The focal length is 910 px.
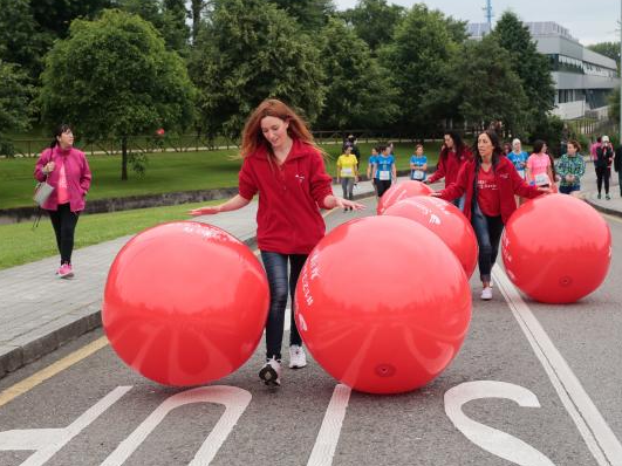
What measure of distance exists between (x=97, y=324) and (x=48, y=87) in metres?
38.5

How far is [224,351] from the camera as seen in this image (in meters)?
5.92

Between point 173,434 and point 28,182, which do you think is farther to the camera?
point 28,182

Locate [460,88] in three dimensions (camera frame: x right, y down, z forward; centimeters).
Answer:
(1180, -1140, 7182)

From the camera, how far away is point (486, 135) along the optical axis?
10.1 metres

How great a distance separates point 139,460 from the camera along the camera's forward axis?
16.0 ft

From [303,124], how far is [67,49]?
132 feet

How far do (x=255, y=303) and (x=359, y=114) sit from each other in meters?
66.0

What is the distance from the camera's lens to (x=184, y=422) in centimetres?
558

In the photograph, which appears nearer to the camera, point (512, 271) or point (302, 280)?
point (302, 280)

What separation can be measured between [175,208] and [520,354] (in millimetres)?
22119

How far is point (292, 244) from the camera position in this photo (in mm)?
6450

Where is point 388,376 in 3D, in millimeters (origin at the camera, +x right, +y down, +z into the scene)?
(490, 911, 5807)

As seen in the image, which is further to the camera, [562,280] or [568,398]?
[562,280]

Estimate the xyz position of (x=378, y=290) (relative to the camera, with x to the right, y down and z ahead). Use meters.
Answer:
(0.42, 0.36, 5.64)

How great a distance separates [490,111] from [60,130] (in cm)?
6236

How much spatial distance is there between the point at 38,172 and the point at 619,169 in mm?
23645

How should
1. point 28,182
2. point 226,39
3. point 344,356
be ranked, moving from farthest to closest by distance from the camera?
1. point 226,39
2. point 28,182
3. point 344,356

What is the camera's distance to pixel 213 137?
5745cm

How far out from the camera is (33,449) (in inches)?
202

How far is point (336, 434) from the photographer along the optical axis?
523cm

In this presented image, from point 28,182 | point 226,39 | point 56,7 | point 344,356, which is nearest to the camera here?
point 344,356

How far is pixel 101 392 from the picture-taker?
21.0 feet
